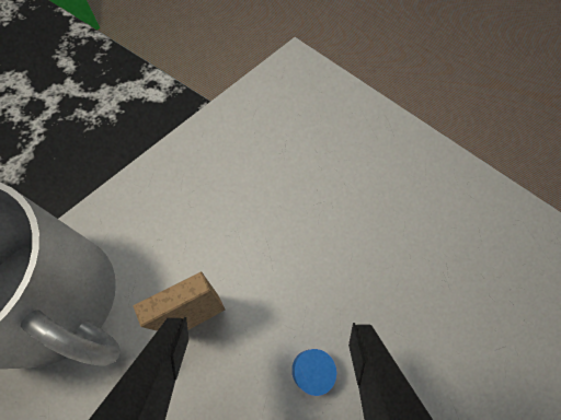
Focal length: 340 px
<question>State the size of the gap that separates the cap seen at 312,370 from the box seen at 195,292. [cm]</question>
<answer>5.8 centimetres</answer>
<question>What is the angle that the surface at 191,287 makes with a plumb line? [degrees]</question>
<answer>90°</answer>
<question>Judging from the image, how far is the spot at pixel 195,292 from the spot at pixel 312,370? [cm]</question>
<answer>9.2 centimetres</answer>
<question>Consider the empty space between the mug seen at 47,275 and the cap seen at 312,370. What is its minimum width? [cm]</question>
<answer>10.1 centimetres</answer>
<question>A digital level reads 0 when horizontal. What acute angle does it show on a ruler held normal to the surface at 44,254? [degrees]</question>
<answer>0°</answer>
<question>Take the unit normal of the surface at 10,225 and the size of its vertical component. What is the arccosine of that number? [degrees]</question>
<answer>90°</answer>
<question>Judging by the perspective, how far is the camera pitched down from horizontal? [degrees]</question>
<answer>66°</answer>
